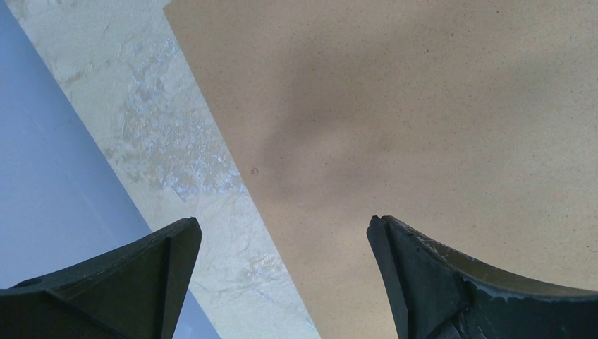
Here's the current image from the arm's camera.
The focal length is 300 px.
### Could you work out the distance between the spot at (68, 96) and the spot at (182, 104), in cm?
My estimate is 10.7 centimeters.

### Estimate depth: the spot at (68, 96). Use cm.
Roughly 24.2 centimeters from the viewpoint.

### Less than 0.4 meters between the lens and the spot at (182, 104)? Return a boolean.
true

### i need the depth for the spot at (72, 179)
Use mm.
270 millimeters.

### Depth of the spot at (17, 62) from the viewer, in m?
Roughly 0.244 meters from the viewpoint.

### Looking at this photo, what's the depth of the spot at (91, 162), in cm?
That's 26.5 centimeters.

